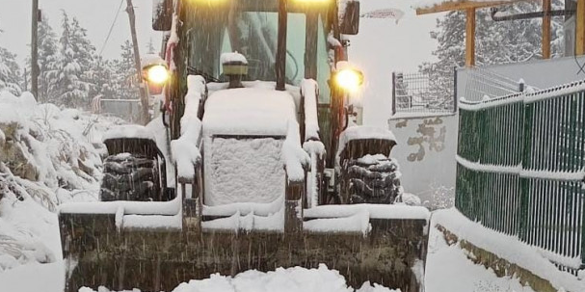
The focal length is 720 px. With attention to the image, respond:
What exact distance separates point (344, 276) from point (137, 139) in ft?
6.98

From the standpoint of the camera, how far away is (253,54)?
655cm

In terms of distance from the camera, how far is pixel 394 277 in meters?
5.17

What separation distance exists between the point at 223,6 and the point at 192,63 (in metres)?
0.59

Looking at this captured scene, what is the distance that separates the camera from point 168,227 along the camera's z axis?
195 inches

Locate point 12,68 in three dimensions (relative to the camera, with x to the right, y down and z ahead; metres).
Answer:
(-21.47, -5.90, 54.68)

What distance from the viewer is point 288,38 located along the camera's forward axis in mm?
6639

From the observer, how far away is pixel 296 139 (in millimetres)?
5114

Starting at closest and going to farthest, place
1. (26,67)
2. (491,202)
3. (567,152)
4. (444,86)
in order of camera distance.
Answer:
1. (567,152)
2. (491,202)
3. (444,86)
4. (26,67)

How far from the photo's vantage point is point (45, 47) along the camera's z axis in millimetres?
55394

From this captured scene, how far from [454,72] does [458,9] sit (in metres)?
1.71

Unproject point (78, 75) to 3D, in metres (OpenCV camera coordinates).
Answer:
(-16.09, -5.29, 53.78)

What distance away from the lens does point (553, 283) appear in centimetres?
616

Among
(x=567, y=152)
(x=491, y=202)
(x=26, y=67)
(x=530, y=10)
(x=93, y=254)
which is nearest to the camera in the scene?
(x=93, y=254)

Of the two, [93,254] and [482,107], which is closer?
[93,254]

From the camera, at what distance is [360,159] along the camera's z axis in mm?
6016

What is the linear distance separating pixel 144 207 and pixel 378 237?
5.45 feet

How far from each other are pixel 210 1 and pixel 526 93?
3.32 metres

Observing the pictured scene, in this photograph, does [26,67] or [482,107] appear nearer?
[482,107]

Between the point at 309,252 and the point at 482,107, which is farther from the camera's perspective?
the point at 482,107

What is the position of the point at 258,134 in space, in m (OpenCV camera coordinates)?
(-0.25, -0.09, 5.37)

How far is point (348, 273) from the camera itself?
16.8ft

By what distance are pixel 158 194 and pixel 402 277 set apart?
2.16m
